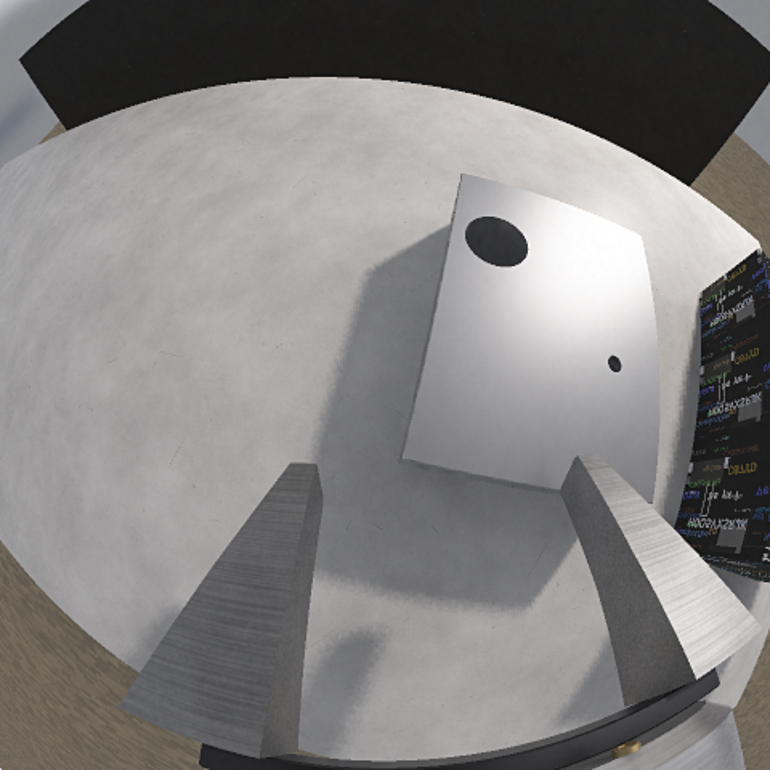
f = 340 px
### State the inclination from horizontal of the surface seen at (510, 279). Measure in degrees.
approx. 0 deg

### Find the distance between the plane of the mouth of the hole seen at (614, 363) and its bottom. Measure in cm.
approx. 0.8 cm

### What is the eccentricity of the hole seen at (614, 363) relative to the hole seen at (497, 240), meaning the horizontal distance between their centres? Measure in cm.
approx. 7.8 cm

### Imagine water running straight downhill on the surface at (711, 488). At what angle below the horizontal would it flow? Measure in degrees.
approx. 90 deg

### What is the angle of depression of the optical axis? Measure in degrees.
approx. 75 deg

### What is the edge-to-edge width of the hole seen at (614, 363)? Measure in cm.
approx. 0.8 cm

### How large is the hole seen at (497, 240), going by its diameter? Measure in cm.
approx. 3.1 cm

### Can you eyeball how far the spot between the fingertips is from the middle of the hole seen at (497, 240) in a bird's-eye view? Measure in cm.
approx. 10.9 cm

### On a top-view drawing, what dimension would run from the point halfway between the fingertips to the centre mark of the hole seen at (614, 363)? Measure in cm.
approx. 9.3 cm

